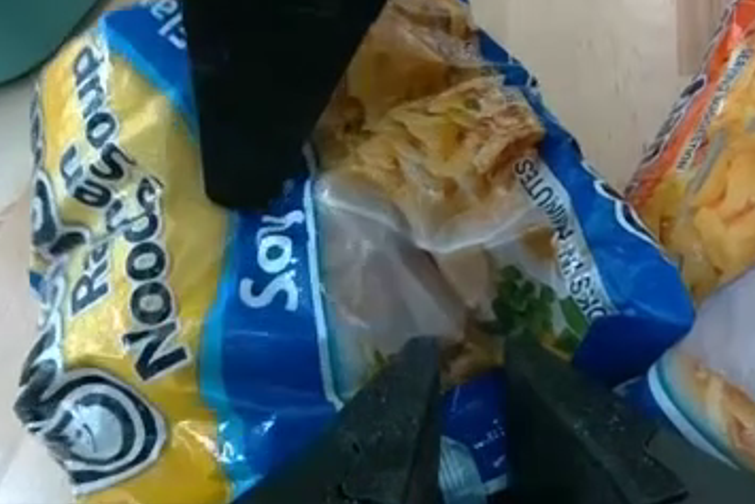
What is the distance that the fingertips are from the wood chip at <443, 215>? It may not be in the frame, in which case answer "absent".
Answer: absent
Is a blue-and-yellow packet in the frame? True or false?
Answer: true
